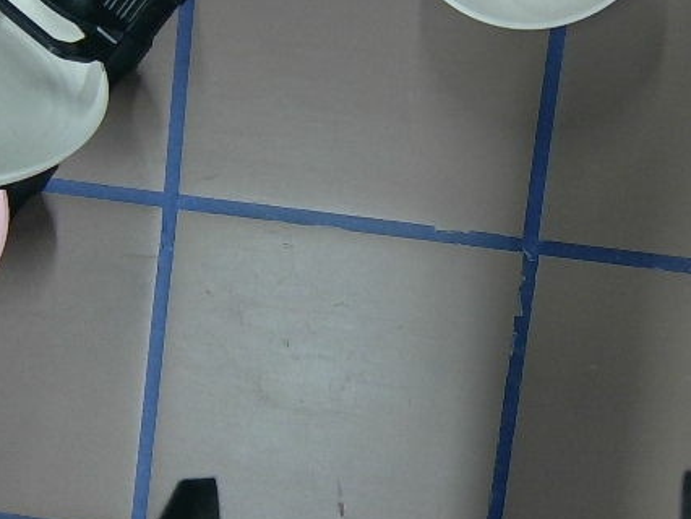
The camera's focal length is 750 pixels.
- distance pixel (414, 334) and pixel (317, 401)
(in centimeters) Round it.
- 8 centimeters.
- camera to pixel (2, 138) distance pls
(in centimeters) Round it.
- 42 centimeters.
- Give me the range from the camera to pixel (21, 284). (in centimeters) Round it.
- 52 centimeters.
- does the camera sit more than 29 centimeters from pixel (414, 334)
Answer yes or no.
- Yes.
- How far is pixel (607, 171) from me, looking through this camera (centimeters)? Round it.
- 47 centimeters.
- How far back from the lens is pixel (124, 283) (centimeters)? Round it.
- 51 centimeters.
